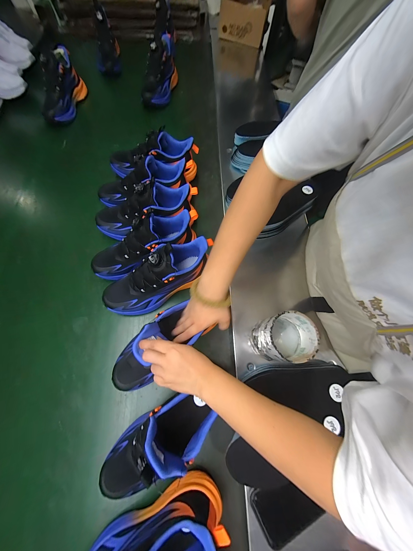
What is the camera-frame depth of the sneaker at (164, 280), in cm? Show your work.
Edges: (107, 308), (212, 240)
Actual size parallel to the image plane ~ 28.0 cm
Size in pixels = sqrt((212 - 107)**2 + (308 - 240)**2) = 125 px
Focal length ~ 190 px
Distance = focal length * actual size / size in pixels = 190 * 28.0 / 125 = 42.6 cm
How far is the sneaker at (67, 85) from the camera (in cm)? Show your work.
Edges: (60, 44), (64, 125)
Actual size parallel to the image plane ~ 27.1 cm
Size in pixels = sqrt((64 - 60)**2 + (125 - 44)**2) = 81 px
Distance = focal length * actual size / size in pixels = 190 * 27.1 / 81 = 63.6 cm
